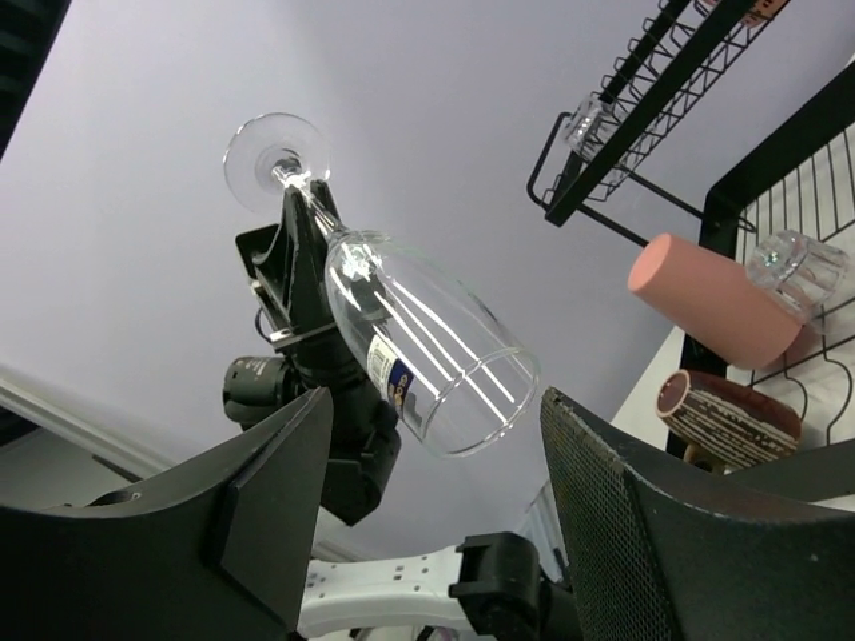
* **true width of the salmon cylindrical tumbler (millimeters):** 73
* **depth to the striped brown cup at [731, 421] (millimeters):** 375
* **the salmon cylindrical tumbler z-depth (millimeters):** 439
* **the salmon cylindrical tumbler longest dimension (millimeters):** 143
